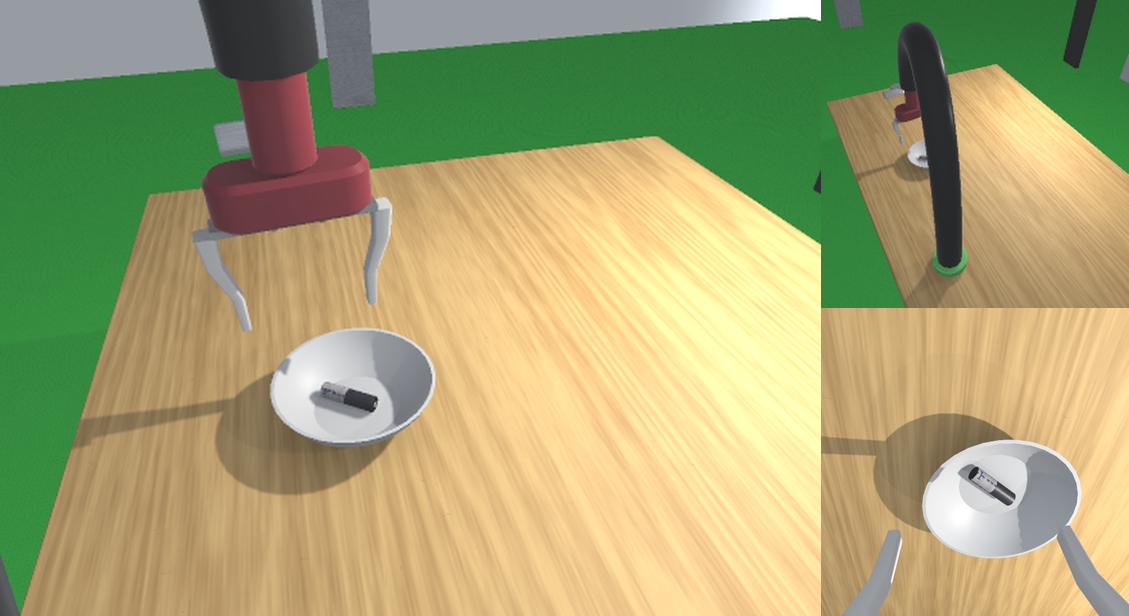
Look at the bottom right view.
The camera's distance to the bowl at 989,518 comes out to ten inches.
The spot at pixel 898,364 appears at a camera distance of seven inches.
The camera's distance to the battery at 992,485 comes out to eight inches.
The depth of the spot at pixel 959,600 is fourteen inches.
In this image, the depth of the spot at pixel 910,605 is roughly fourteen inches.
